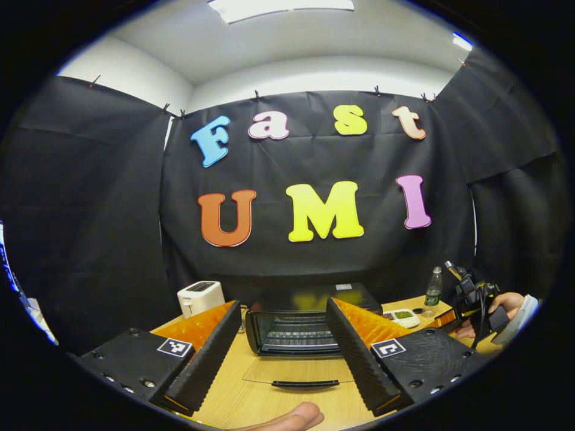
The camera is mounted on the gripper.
Q1. Depth of pixel (x=428, y=301) from the viewer, in inches? Answer in JSON.
A1. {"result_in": 17.8}

Q2. Measure the straight-line distance from pixel (x=156, y=137) to pixel (x=175, y=267). Answer in inches. Answer in JSON.
A2. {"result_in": 34.0}

Q3. ok so pixel (x=250, y=148) and pixel (x=186, y=91), which one is further away from the camera in this shot
Answer in JSON.
A3. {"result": "pixel (x=186, y=91)"}

Q4. Depth reading at pixel (x=175, y=267), in inches? Answer in JSON.
A4. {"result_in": 34.2}

Q5. please estimate depth for pixel (x=248, y=283)
Answer in inches. Answer in JSON.
A5. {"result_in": 31.6}

